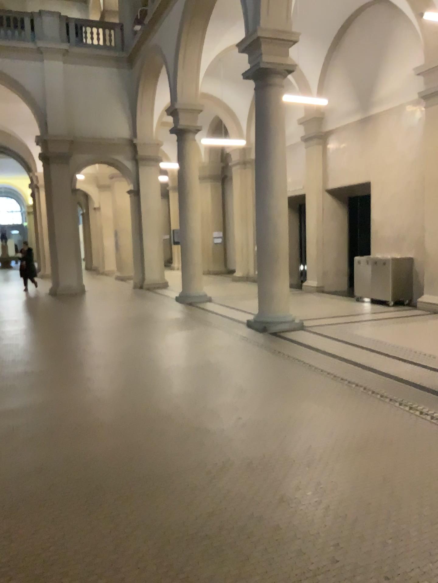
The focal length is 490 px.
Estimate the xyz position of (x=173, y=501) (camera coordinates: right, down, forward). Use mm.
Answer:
(-269, 1303, 2949)

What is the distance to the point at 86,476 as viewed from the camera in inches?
130

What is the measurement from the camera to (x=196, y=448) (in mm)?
3668

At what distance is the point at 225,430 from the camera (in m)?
4.00

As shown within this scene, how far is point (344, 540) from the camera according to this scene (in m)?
2.54

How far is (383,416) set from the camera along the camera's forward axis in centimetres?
420

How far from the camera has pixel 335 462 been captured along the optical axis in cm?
339

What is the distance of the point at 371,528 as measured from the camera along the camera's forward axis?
263 cm

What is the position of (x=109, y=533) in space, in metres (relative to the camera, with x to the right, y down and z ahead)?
(-0.59, 1.35, 2.66)

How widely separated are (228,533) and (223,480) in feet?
1.83

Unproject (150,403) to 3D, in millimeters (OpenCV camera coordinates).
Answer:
(-647, 1134, 4695)

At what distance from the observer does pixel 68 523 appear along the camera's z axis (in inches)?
109

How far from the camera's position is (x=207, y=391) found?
4.98 meters

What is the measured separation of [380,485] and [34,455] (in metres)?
2.46
